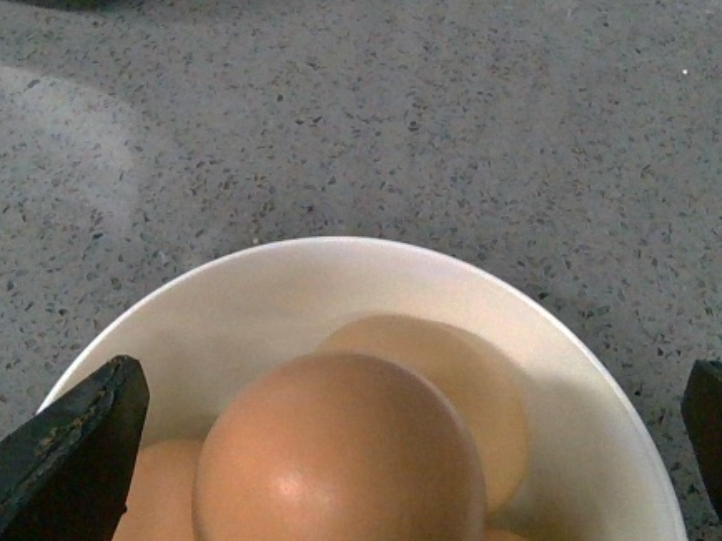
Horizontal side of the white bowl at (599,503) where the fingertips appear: left
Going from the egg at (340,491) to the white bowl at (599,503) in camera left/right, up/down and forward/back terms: 5 cm to the right, 2 cm down and 5 cm forward.
